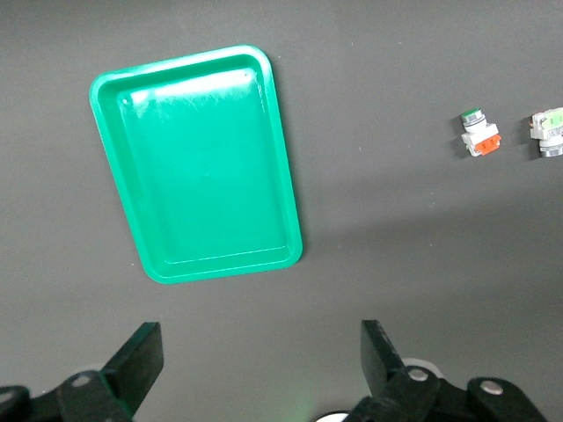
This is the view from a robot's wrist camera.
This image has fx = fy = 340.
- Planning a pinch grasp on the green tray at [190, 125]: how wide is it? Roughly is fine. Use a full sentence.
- Measured across, the green tray at [190, 125] comes to 26 centimeters.
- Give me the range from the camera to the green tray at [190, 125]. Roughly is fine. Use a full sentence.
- The scene depth at the green tray at [190, 125] is 52 centimeters.
